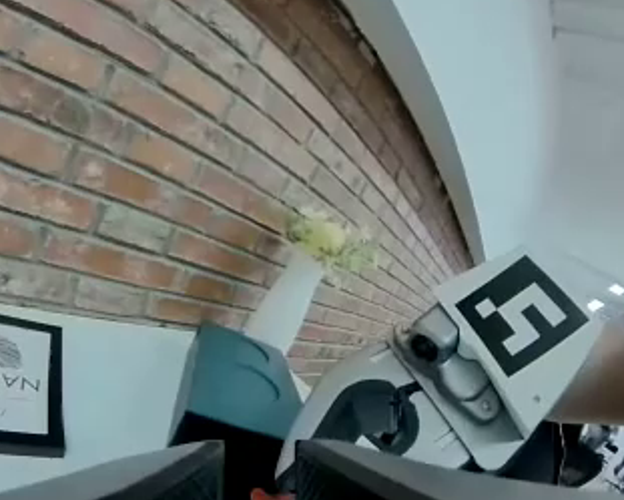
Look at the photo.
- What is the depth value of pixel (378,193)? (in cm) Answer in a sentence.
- Pixel (378,193) sits 87.0 centimeters from the camera.
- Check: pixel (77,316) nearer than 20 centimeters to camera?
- No
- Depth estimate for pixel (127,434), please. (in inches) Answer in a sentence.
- Measured from the camera, pixel (127,434) is 9.1 inches away.
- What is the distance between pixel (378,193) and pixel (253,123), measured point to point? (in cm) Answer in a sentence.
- Pixel (253,123) lies at a distance from pixel (378,193) of about 46.1 centimeters.
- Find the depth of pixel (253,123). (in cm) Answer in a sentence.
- In this image, the depth of pixel (253,123) is roughly 51.1 centimeters.
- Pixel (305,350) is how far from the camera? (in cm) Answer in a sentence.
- From the viewpoint of this photo, pixel (305,350) is 89.8 centimeters away.
